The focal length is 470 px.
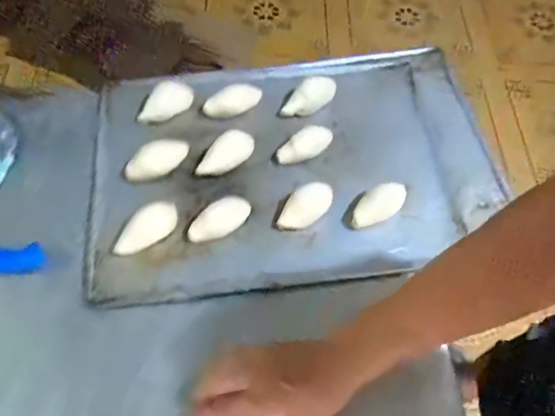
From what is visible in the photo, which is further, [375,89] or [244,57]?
[244,57]

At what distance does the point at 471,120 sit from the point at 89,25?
5.374 ft

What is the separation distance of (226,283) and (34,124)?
0.326m

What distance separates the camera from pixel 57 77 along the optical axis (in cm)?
171.5

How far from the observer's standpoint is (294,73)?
68.1cm

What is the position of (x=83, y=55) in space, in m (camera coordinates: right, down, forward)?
(-0.774, -0.609, 1.910)

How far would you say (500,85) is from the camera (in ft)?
5.774

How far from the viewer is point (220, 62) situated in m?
1.734

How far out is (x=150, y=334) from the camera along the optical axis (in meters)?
0.629

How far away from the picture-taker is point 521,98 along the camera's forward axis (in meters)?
1.755

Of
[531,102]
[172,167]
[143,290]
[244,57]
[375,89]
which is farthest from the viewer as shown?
[244,57]

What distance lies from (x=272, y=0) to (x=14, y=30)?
0.998m

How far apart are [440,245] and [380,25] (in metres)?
1.636

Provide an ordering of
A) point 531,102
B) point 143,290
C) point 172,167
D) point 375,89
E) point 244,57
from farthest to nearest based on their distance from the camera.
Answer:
1. point 244,57
2. point 531,102
3. point 375,89
4. point 172,167
5. point 143,290

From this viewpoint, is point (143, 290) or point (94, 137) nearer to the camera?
point (143, 290)

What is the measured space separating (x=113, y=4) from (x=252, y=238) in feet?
5.173

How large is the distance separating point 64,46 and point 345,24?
44.54 inches

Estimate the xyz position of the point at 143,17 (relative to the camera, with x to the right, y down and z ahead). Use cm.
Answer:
(-51.0, -72.5, 180.8)

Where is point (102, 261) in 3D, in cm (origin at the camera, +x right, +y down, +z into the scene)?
(-19.7, 6.0, 53.6)

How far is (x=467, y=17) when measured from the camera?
5.967 ft

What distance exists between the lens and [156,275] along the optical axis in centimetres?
53.9

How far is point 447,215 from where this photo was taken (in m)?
0.588
